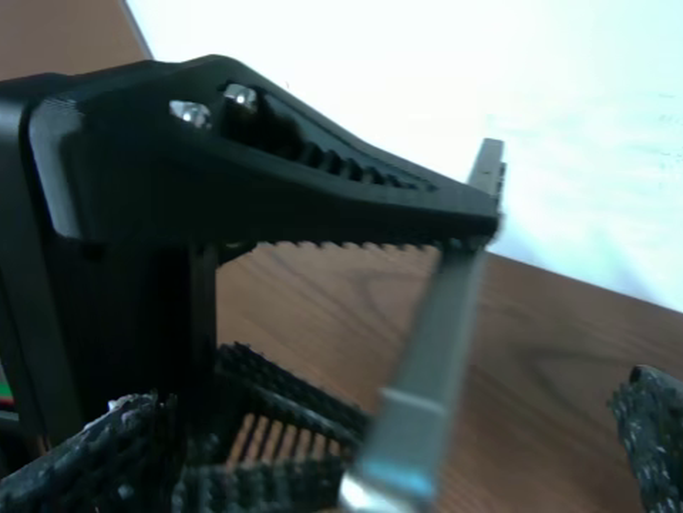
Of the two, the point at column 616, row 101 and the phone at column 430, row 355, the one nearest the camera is the phone at column 430, row 355.
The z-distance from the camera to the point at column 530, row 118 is 14 inches.
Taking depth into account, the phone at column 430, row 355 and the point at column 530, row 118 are 14 inches apart.
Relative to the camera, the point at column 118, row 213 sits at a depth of 3 inches.
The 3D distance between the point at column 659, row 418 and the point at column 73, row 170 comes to 4 inches.
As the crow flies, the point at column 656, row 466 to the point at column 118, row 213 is 4 inches.
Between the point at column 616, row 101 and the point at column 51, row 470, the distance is 14 inches.
